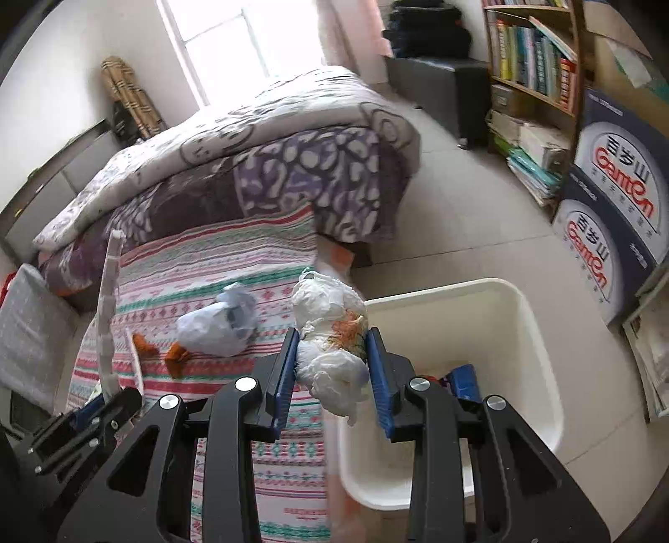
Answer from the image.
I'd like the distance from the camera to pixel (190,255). 17.0 in
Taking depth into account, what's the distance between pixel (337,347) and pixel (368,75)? 97.7 in
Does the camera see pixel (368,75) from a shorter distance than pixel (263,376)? no
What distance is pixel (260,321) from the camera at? 12.1 in
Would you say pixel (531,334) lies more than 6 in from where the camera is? yes
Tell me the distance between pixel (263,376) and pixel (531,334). 10.8 in
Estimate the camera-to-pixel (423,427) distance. 2.4 in
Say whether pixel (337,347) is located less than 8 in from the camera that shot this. yes
